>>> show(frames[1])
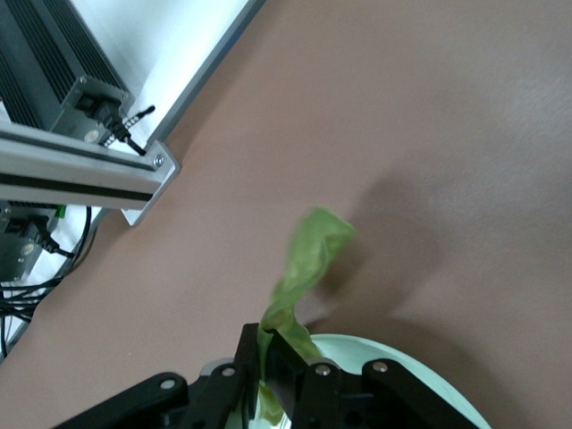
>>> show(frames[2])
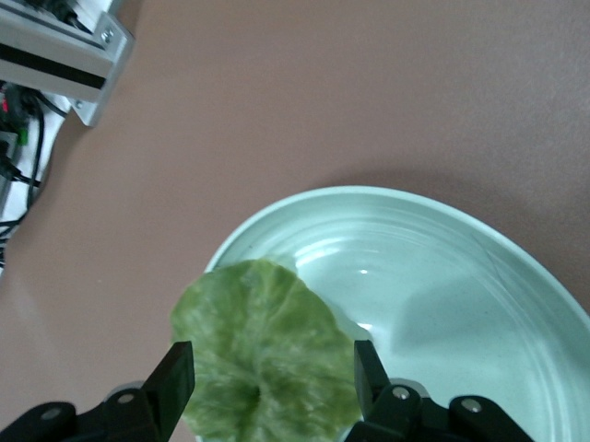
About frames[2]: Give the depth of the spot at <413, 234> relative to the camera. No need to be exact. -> 15 centimeters.
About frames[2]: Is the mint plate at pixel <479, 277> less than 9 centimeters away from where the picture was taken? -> No.
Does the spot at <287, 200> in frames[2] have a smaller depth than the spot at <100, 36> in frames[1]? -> Yes.
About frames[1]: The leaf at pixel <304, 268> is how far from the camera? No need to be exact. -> 16 centimeters.
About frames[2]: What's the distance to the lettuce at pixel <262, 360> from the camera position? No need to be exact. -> 18 centimeters.
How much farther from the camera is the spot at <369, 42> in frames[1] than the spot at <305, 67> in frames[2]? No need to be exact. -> 5 centimeters.
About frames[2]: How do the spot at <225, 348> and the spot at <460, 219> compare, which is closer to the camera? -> The spot at <460, 219>.
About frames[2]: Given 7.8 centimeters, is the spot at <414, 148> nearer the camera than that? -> No.
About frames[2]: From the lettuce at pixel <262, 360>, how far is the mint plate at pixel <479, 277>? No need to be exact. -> 11 centimeters.
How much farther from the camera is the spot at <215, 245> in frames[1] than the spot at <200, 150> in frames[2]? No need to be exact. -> 6 centimeters.
